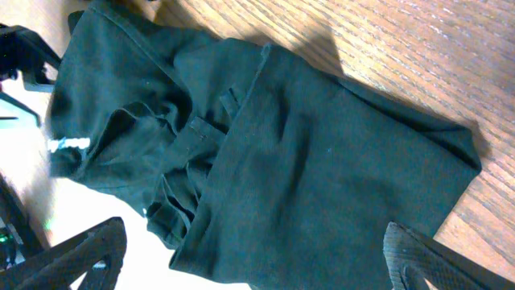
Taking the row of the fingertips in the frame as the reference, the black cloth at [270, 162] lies above it.
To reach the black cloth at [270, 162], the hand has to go right.
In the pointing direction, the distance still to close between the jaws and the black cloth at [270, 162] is 0.107 m.
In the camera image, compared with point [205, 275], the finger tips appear higher.
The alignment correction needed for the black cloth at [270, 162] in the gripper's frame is 0.012 m right and 0.026 m down.
